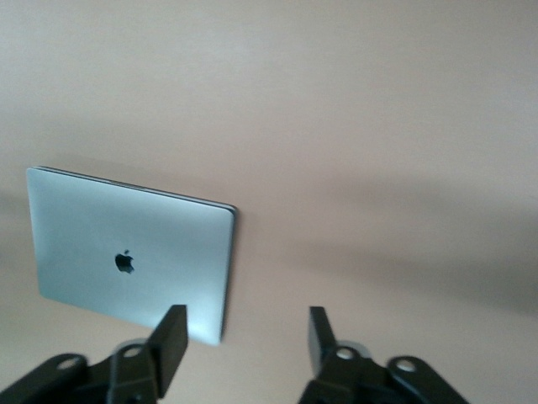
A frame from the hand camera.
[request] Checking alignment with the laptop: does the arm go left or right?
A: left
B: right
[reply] A
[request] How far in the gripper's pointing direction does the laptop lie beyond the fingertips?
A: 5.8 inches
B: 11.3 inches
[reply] B
